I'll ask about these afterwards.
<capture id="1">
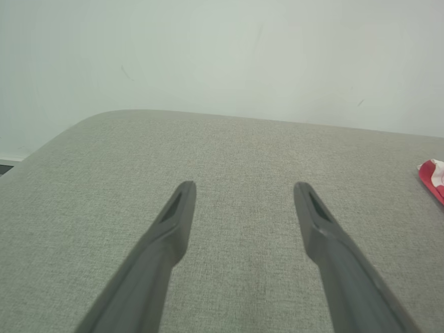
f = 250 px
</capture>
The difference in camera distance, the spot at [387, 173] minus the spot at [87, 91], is -14.8 inches.
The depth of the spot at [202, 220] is 9.0 inches.
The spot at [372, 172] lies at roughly 11.6 inches from the camera.
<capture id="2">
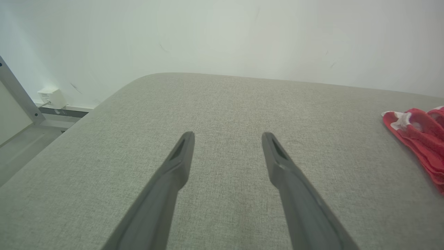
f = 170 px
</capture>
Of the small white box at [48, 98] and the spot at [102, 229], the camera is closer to the spot at [102, 229].
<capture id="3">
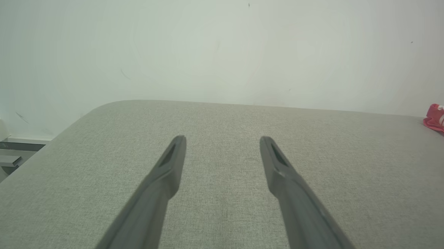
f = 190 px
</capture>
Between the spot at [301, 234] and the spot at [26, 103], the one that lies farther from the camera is the spot at [26, 103].
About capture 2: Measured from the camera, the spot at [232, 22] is 20.3 inches away.
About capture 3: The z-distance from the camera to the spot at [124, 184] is 9.3 inches.
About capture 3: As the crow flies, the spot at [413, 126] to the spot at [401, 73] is 12.8 inches.
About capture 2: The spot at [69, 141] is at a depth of 9.9 inches.
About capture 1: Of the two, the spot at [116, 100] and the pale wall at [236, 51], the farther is the spot at [116, 100].
